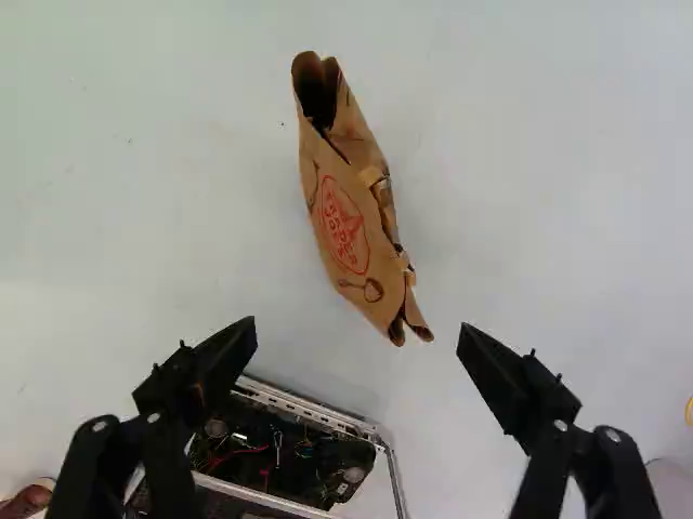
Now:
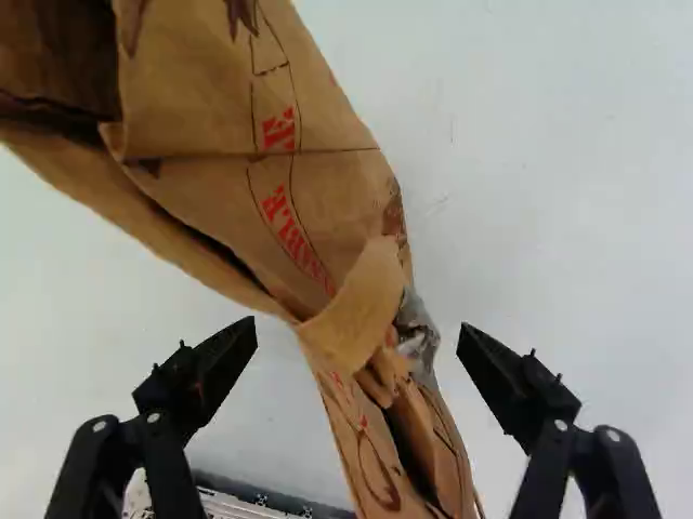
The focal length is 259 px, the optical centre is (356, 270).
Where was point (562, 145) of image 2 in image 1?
[484, 147]
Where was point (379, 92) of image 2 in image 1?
[378, 115]
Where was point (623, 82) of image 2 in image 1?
[519, 111]
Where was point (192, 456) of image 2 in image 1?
hidden
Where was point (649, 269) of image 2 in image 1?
[549, 227]
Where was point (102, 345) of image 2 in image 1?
[200, 264]
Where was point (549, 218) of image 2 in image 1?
[480, 192]
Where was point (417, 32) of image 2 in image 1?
[399, 84]
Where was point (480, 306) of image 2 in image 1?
[440, 248]
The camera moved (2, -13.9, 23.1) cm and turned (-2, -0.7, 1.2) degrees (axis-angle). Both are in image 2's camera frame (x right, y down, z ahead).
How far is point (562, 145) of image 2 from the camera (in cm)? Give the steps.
Same point in image 1: (484, 147)
Lens distortion: small
Without the rotation = (484, 147) rotated by (2, 0.7, -1.2) degrees = (488, 132)
Parallax in x = 488 - 562 = -74 px
Pixels from centre = 488 - 356 = 132 px
Depth = (focal length * move right - pixels from centre * move ahead) / parallax = (259 * 2 - 132 * 23.1) / (-74) = (518 - 3049.2) / (-74) = -2531.2 / (-74) = 34.2 cm
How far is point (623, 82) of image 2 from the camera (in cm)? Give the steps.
Same point in image 1: (519, 111)
Lens distortion: too large to triangulate
Depth: about 31.3 cm
